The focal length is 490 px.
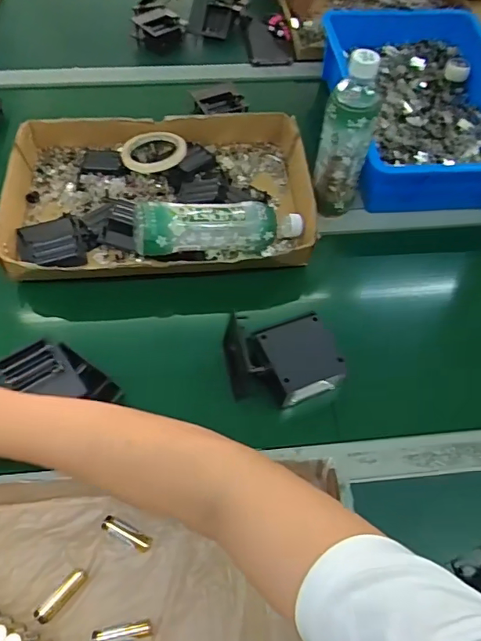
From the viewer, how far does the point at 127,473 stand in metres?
0.378

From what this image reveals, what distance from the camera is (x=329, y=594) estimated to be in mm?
264

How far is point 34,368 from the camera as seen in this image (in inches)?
20.67

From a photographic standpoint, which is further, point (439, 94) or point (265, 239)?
point (439, 94)

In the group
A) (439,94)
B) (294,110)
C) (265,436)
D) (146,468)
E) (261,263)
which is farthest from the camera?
(294,110)

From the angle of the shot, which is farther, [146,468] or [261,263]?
[261,263]

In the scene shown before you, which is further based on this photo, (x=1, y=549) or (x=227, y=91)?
(x=227, y=91)

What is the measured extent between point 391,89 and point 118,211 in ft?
1.725

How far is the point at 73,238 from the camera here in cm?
64.0

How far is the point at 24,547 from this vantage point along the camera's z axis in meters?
0.460

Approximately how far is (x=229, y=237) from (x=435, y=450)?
34.2cm

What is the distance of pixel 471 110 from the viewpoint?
0.816 metres

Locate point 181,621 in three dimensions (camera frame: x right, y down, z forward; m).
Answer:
(-0.053, 0.270, 0.435)

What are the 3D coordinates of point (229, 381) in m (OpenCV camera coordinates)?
(-0.013, 0.072, 0.573)

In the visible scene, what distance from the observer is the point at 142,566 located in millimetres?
455

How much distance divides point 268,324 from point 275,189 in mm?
266

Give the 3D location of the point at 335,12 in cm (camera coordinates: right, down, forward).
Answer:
(16.9, -54.7, 86.4)

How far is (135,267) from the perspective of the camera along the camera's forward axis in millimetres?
599

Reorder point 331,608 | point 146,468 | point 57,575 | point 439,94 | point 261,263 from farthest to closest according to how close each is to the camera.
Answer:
1. point 439,94
2. point 261,263
3. point 57,575
4. point 146,468
5. point 331,608

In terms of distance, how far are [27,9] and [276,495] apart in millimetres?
1143

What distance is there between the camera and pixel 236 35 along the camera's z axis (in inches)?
39.76

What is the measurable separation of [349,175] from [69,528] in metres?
0.534

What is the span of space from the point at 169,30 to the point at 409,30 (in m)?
0.444
